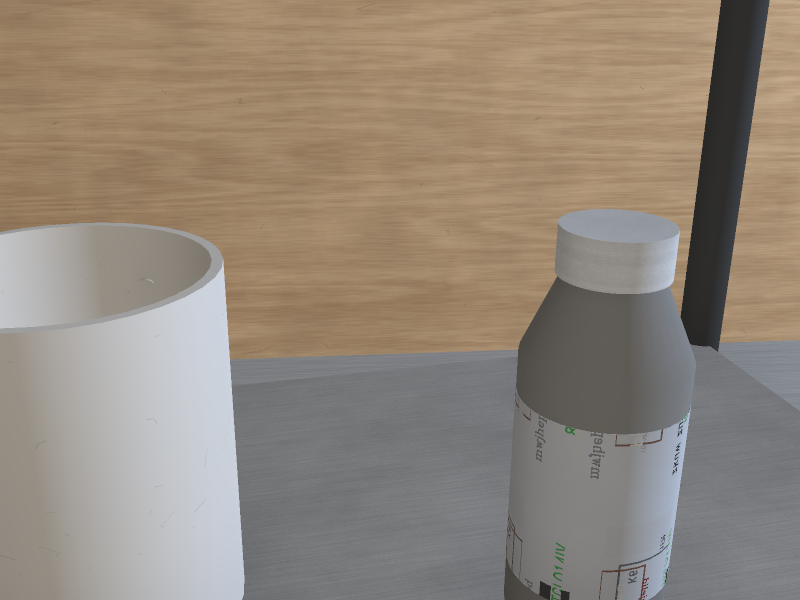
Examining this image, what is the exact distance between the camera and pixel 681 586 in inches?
10.89

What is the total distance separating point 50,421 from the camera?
7.98 inches

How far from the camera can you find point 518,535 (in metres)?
0.252

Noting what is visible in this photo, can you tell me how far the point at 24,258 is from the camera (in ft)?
0.872

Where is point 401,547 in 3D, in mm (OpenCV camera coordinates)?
(0, 80, 294)

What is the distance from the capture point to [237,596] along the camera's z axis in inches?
10.35

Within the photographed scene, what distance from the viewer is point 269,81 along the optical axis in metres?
0.712

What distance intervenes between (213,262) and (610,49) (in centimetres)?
57.0

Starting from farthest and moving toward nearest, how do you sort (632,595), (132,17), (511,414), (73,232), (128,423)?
(132,17) → (511,414) → (73,232) → (632,595) → (128,423)

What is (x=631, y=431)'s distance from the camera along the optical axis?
224 millimetres

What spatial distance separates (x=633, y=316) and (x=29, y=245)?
17.2cm

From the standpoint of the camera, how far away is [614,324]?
221mm

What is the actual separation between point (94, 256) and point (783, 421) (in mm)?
277

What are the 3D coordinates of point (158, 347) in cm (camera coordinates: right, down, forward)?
(-5.6, 1.1, 21.1)

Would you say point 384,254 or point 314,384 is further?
point 384,254

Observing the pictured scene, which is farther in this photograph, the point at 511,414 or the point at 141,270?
the point at 511,414

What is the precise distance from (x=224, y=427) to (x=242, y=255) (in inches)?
20.88
